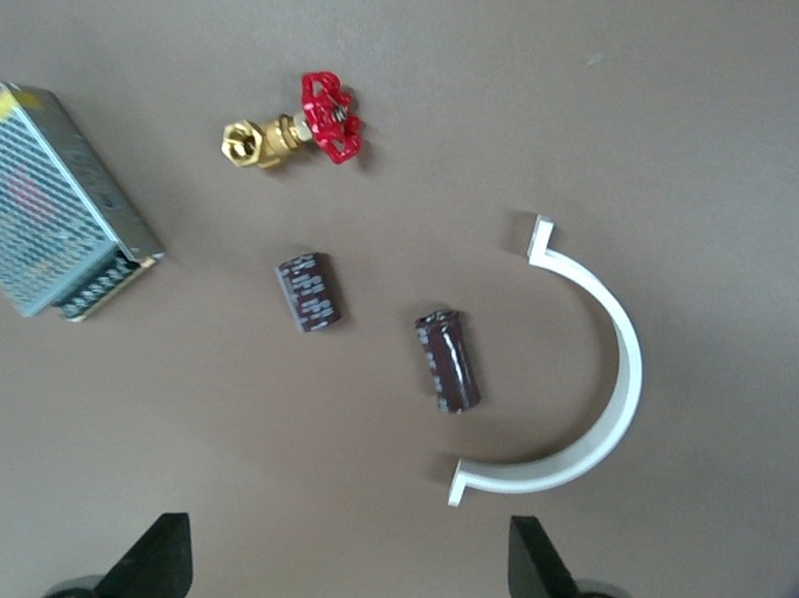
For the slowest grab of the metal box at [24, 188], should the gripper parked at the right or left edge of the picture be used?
right
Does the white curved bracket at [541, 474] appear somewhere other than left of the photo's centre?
yes
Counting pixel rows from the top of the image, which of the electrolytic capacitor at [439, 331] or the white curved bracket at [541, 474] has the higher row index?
the white curved bracket
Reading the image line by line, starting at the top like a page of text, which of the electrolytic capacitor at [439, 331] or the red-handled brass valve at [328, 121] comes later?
the electrolytic capacitor
